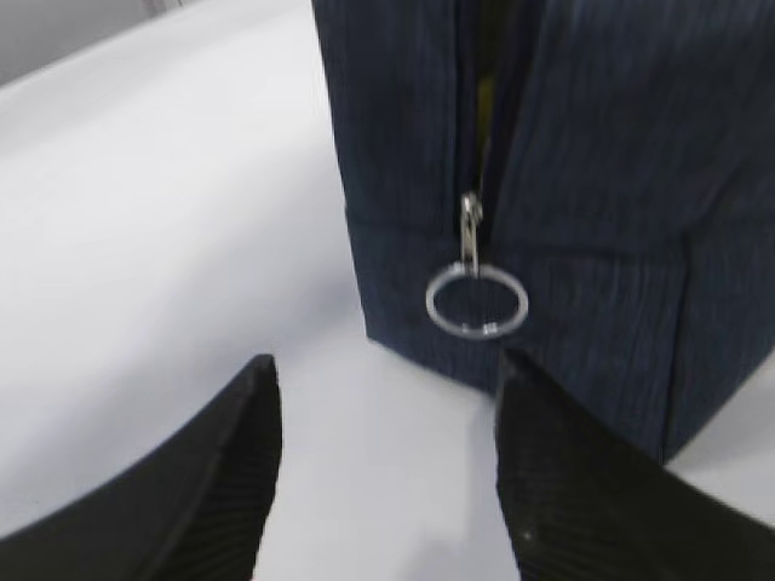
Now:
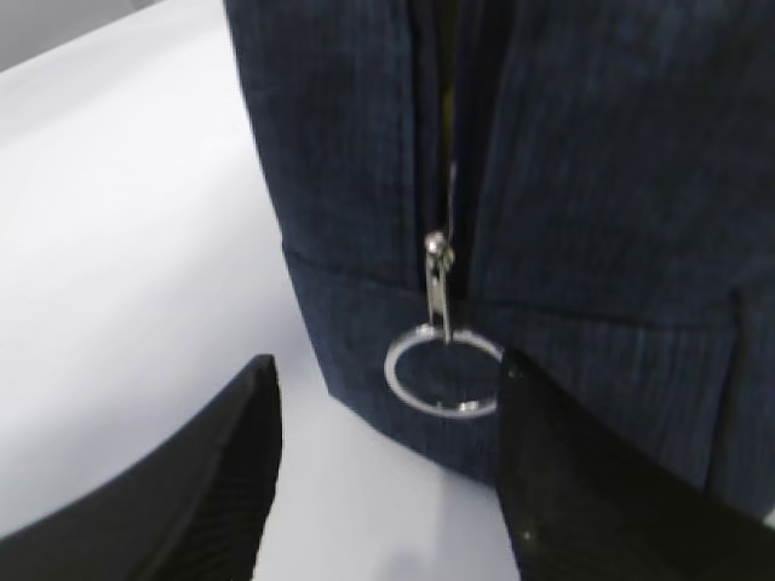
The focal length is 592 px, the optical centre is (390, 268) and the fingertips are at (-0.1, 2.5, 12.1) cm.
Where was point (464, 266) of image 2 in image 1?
[489, 219]
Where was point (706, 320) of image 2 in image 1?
[664, 252]
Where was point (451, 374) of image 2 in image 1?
[475, 303]
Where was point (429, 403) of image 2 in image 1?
[458, 326]
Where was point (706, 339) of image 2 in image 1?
[665, 270]
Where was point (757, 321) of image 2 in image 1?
[702, 256]
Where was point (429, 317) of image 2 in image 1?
[461, 258]
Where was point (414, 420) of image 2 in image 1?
[442, 347]
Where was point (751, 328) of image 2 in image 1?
[697, 262]
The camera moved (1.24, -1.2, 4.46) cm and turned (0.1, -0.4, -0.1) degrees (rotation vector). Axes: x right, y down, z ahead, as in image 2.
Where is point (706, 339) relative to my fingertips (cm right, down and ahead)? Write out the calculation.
Match in image 1: (665, 270)
Lens distortion: small
Without the rotation = (665, 270) rotated by (-0.1, 0.4, 0.1) degrees = (670, 272)
Disparity in y = 272 - 339 = -67 px
Pixels from centre = 272 - 268 = 4 px
Depth = (focal length * move down - pixels from centre * move ahead) / disparity = (592 * (-1.2) - 4 * 4.46) / (-67) = (-710.4 - 17.84) / (-67) = -728.24 / (-67) = 10.9 cm
Right of the camera = (x - centre x) * depth / focal length = (706 - 390) * 10.9 / 592 = 5.8 cm
Down from the camera = (y - centre y) * depth / focal length = (339 - 268) * 10.9 / 592 = 1.3 cm
Offset = (right, down, depth) - fingertips = (5.8, 1.3, 10.9) - (-0.1, 2.5, 12.1) = (5.9, -1.2, -1.2) cm
Between the fingers? no
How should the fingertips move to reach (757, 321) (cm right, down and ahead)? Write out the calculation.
Match in image 1: (702, 256)
Lens distortion: small
Without the rotation = (702, 256) rotated by (-0.1, 0.4, 0.1) degrees = (707, 258)
Disparity in y = 258 - 321 = -63 px
Pixels from centre = 258 - 268 = -10 px
Depth = (focal length * move down - pixels from centre * move ahead) / disparity = (592 * (-1.2) - (-10) * 4.46) / (-63) = (-710.4 - (-44.6)) / (-63) = -665.8 / (-63) = 10.6 cm
Right of the camera = (x - centre x) * depth / focal length = (757 - 390) * 10.6 / 592 = 6.6 cm
Down from the camera = (y - centre y) * depth / focal length = (321 - 268) * 10.6 / 592 = 0.9 cm
Offset = (right, down, depth) - fingertips = (6.6, 0.9, 10.6) - (-0.1, 2.5, 12.1) = (6.7, -1.6, -1.5) cm
Between the fingers? no
